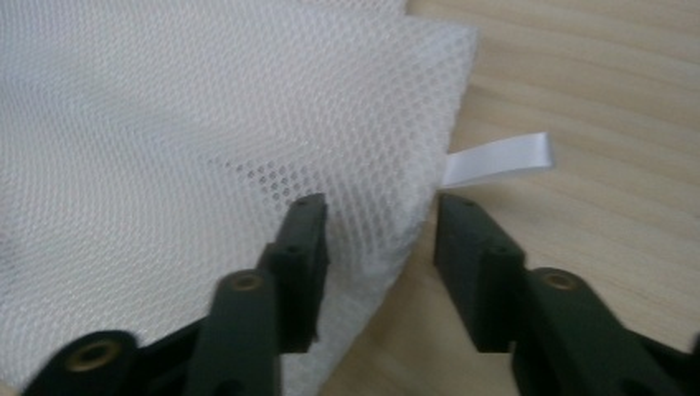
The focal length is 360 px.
Please report the distance between the lens and the point at (205, 175). Round it.
7 inches
How far does the point at (212, 264) lie from the point of view of this shot? Round it.
6 inches
how far away is the point at (213, 276) from the point at (205, 175)
Round it.
2 inches
If I'm looking through this camera, how far away is the point at (415, 243)? Round it.
5 inches
Range to the point at (106, 101)? Round it.
8 inches
Work out how far the point at (213, 276) is from the camera's viewpoint. Round it.
6 inches
I'd like the distance from the camera to the point at (281, 76). Round it.
7 inches
